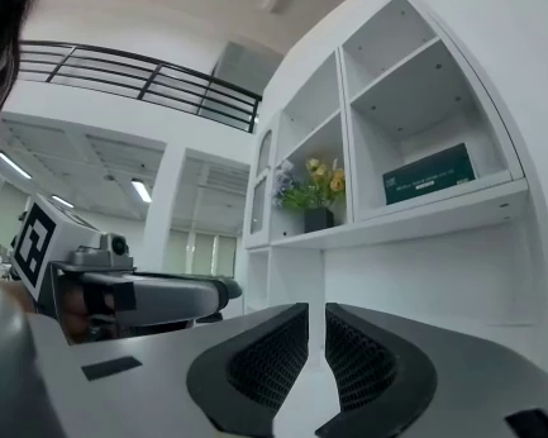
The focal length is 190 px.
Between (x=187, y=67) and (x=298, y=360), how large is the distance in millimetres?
3726

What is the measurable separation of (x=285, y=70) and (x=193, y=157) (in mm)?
1542

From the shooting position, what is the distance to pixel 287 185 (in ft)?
2.264

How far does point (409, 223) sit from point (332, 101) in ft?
2.374

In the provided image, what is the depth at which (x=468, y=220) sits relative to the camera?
0.766ft

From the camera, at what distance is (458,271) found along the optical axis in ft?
1.021

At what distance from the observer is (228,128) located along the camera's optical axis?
2.377m

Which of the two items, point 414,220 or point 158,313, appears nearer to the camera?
point 158,313

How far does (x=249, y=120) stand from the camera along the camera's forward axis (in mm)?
2764

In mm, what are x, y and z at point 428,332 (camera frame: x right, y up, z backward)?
(61, -50, -57)

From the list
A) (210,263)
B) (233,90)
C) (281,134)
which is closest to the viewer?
(281,134)

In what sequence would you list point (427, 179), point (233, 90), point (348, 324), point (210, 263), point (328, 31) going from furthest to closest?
point (210, 263), point (233, 90), point (328, 31), point (427, 179), point (348, 324)

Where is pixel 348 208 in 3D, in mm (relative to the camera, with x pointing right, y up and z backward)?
(152, 21, -371)

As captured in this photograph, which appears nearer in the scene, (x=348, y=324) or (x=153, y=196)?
(x=348, y=324)

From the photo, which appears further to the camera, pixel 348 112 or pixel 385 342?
pixel 348 112

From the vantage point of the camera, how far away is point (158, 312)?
0.385ft

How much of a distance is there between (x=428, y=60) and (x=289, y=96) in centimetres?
158.5

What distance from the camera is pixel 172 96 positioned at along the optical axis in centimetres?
237.8

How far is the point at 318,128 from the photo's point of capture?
532 millimetres

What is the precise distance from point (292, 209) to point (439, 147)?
55.4 cm

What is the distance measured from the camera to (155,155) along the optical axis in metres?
2.744

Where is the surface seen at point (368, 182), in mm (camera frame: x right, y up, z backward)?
(205, 79, -377)

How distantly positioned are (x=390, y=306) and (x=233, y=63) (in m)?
4.092
